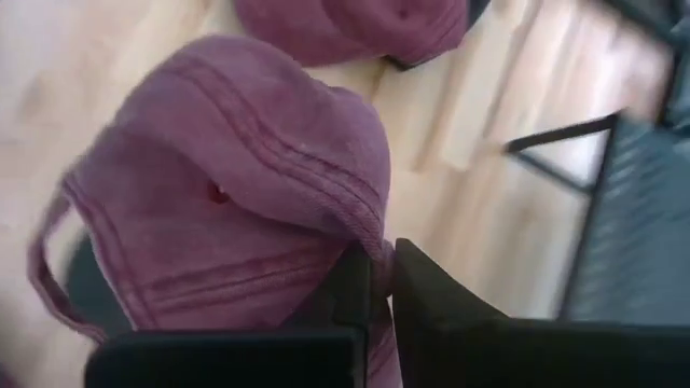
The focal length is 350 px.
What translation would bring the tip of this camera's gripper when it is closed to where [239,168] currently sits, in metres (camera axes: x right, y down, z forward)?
(-0.043, -0.027, 0.002)

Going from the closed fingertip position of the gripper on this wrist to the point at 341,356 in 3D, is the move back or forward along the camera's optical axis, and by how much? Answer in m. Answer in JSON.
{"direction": "back", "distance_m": 0.074}

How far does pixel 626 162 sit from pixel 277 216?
31.2cm

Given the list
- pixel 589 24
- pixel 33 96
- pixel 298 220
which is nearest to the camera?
pixel 298 220

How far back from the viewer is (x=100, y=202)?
116 millimetres

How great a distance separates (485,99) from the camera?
416 millimetres

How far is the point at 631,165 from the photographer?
0.941ft

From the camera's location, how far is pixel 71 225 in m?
0.290

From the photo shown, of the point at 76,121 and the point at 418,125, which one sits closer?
the point at 76,121

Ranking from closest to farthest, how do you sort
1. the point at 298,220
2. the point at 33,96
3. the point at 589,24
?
the point at 298,220, the point at 33,96, the point at 589,24

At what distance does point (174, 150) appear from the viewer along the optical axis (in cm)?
11.4

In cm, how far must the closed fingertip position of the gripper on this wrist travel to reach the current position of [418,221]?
28.3

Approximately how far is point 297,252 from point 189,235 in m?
0.037

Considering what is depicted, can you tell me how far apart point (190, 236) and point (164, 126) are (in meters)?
0.037

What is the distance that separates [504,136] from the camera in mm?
420

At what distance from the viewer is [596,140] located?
18.07 inches

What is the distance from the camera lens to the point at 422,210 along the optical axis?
0.384m

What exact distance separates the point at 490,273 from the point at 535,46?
293 mm

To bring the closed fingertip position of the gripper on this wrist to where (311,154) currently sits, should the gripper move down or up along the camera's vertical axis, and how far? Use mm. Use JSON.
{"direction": "up", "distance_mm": 32}

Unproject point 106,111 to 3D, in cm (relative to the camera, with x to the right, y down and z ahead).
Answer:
(-20.8, -7.5, 30.5)

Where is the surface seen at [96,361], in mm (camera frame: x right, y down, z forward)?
(-25, 17, 35)

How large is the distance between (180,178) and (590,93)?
534mm

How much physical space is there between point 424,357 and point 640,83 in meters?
0.616

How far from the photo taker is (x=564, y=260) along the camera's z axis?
434mm

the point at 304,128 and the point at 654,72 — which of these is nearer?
the point at 304,128

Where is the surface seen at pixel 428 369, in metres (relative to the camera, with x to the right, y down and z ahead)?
(0.016, 0.032, 0.064)
